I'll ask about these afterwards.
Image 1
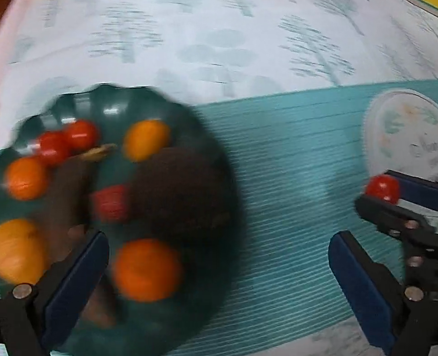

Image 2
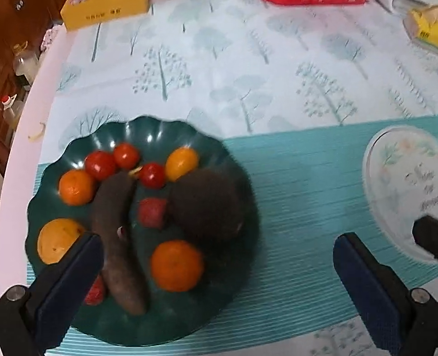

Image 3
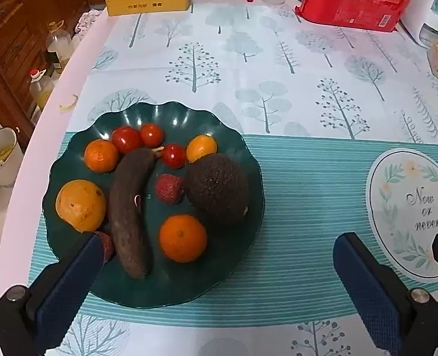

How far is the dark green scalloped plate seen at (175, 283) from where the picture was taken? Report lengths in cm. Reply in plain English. Depth: 24.6 cm.
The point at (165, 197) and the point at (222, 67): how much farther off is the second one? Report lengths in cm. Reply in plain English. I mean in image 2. Estimated 10.5 cm.
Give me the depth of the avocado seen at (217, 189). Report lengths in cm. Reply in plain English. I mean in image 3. Estimated at 25.5 cm.
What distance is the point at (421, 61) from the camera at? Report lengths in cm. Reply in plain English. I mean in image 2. 42.8 cm.
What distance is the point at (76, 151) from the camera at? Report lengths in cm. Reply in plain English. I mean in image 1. 22.3 cm.
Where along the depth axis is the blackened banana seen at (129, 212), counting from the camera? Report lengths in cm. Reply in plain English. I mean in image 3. Its depth is about 25.4 cm.
